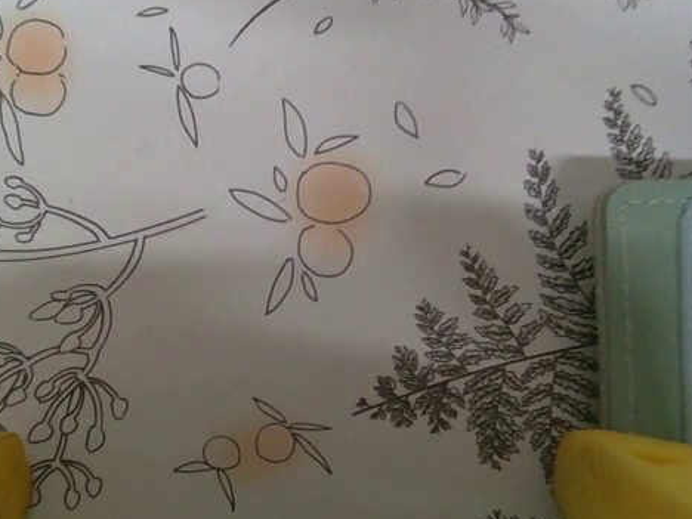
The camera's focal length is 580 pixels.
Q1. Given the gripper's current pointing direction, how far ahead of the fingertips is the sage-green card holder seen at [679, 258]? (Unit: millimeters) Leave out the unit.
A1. 11

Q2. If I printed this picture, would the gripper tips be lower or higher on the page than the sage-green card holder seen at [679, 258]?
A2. lower

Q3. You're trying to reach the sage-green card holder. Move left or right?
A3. right

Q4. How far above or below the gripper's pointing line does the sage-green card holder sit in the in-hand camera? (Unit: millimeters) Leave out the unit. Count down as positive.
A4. -30

